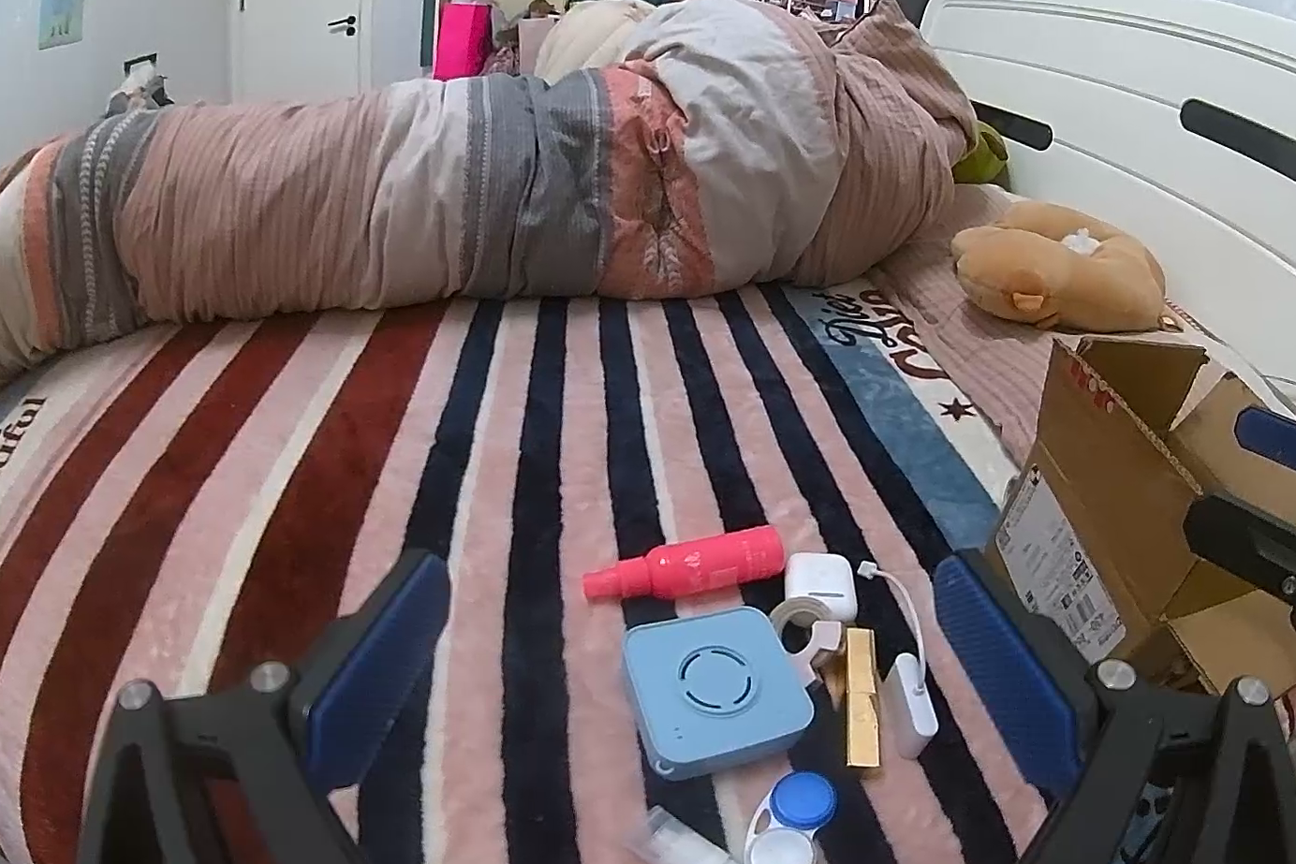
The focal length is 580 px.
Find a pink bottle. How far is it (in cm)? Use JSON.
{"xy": [683, 569], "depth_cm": 31.4}
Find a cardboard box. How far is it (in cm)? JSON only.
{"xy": [1119, 413], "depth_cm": 22.0}
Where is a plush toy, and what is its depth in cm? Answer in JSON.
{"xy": [1052, 265], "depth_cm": 50.9}
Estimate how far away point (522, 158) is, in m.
0.53
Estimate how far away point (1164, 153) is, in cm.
61.4
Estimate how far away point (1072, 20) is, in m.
0.75
